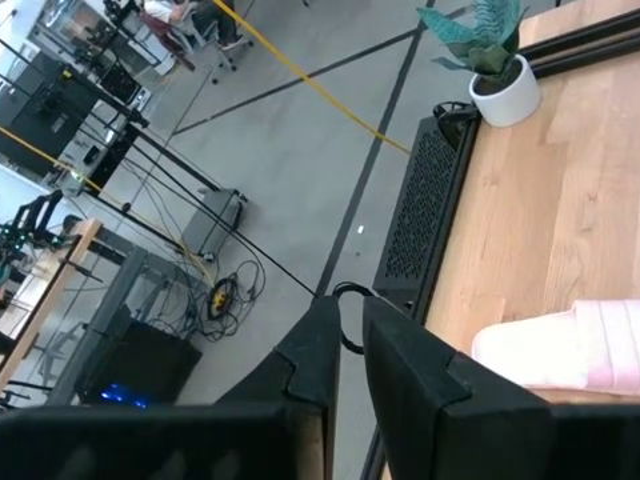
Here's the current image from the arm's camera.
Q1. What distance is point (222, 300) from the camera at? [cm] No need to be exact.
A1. 255

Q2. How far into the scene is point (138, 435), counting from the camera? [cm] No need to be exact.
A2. 3

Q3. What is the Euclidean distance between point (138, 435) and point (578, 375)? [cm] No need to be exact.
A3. 52

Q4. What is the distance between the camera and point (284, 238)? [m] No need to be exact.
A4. 2.48

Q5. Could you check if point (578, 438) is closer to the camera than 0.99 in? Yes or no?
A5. No.

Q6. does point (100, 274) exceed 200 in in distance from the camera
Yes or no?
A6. No.

